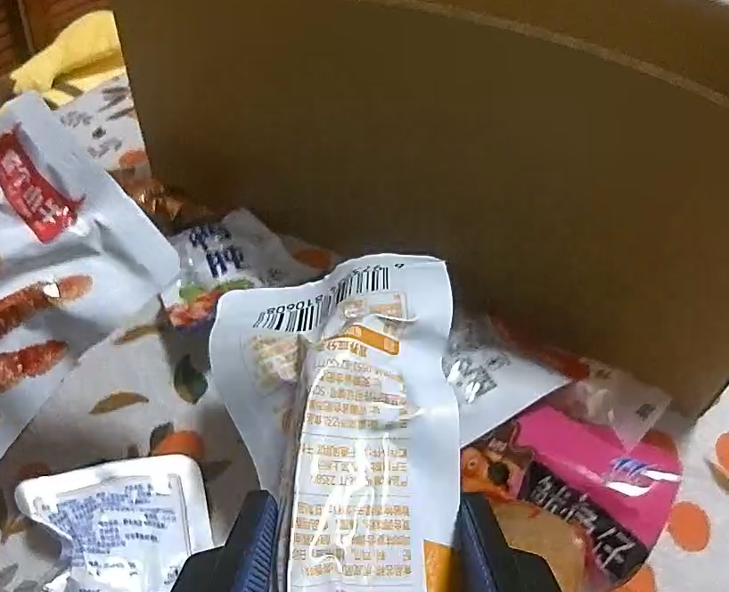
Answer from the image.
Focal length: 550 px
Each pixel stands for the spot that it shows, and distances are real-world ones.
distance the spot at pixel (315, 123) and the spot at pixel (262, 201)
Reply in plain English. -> The vector from the spot at pixel (315, 123) to the spot at pixel (262, 201) has a length of 6.3 cm.
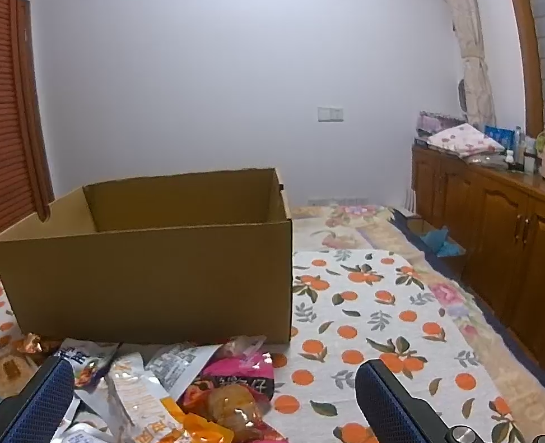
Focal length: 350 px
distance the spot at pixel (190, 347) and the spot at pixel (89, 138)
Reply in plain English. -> The vector from the spot at pixel (190, 347) to the spot at pixel (89, 138) has a length of 222.8 cm.
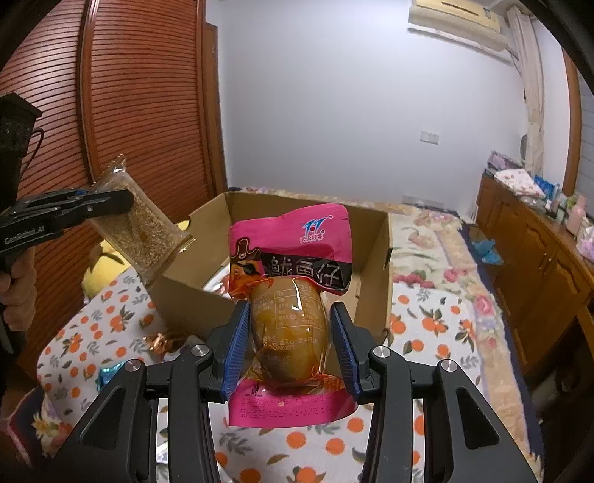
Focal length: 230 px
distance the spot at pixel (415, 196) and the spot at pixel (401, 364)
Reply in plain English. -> The vector from the spot at pixel (415, 196) to the spot at pixel (401, 364) has a length of 219.4 cm.
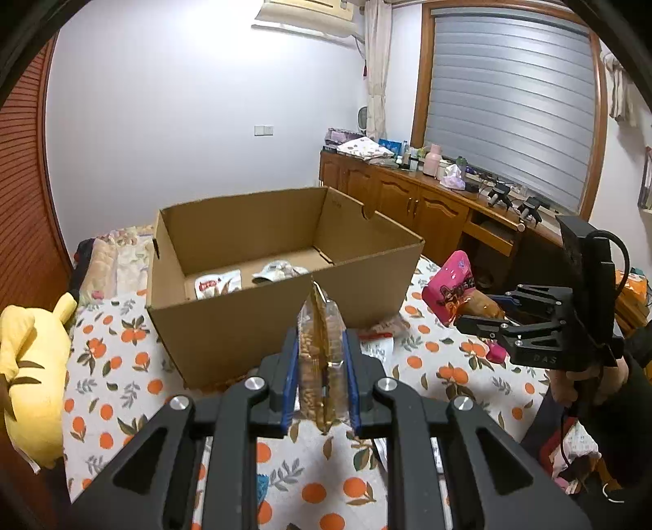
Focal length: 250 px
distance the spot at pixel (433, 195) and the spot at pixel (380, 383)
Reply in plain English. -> The vector from the spot at pixel (433, 195) to the spot at pixel (380, 383) has a length of 155.1 cm.
